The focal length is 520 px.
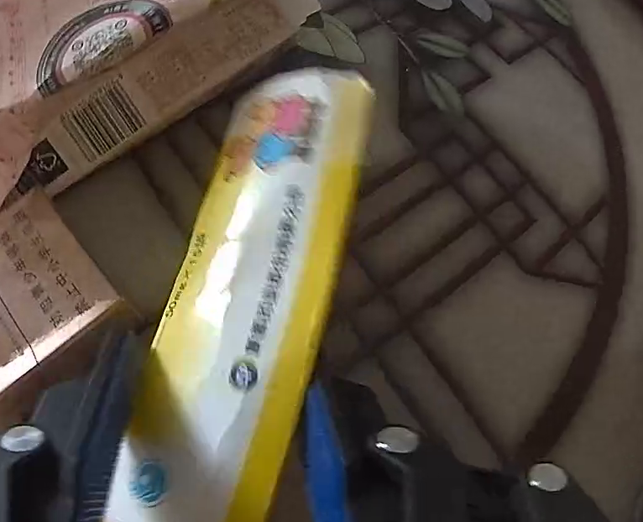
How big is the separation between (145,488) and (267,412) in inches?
1.16

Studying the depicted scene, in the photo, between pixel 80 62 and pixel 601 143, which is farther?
pixel 601 143

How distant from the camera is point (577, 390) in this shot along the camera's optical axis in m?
0.162

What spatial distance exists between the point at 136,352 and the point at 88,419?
0.027 metres

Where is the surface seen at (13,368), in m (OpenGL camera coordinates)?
(-0.087, -0.033, -0.127)

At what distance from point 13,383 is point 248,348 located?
78 mm

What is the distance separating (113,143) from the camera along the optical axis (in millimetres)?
170

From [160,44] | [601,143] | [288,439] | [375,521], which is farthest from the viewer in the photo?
[601,143]

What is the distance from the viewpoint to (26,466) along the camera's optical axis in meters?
0.065

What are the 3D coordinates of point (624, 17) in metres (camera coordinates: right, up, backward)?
(0.188, 0.133, -0.242)

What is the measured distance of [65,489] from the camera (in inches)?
2.56

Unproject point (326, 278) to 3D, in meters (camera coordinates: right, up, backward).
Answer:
(0.001, -0.004, -0.115)

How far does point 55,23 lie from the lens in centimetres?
12.9

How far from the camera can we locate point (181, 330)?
11.0cm

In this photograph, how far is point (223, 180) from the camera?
130 mm

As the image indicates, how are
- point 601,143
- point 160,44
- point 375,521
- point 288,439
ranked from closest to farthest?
1. point 375,521
2. point 288,439
3. point 160,44
4. point 601,143

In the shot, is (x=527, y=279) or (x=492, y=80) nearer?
(x=527, y=279)

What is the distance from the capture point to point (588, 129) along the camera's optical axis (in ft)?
0.673

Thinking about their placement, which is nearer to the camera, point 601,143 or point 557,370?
point 557,370

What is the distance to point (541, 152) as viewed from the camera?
0.648 ft

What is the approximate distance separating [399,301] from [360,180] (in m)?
0.047

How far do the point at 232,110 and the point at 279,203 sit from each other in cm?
9.0

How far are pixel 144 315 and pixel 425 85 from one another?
144mm
